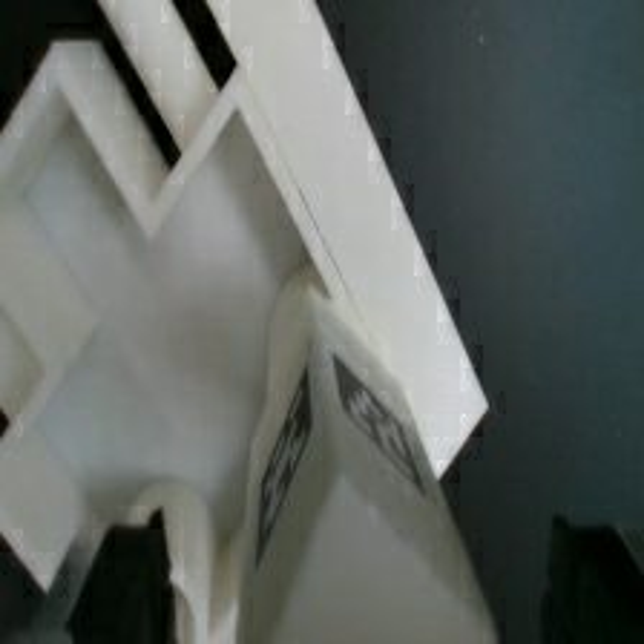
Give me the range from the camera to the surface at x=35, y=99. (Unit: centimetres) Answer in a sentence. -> In this image, the depth of the surface at x=35, y=99 is roughly 12.6 cm.
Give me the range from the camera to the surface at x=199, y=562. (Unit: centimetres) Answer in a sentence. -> In this image, the depth of the surface at x=199, y=562 is roughly 16.3 cm.
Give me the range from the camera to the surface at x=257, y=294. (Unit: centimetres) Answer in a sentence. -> In this image, the depth of the surface at x=257, y=294 is roughly 16.0 cm.
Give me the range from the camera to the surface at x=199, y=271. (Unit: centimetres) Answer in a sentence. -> In this image, the depth of the surface at x=199, y=271 is roughly 15.6 cm.
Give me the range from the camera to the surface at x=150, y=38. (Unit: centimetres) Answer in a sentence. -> In this image, the depth of the surface at x=150, y=38 is roughly 13.0 cm.
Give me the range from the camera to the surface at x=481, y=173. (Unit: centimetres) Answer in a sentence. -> In this image, the depth of the surface at x=481, y=173 is roughly 16.1 cm.
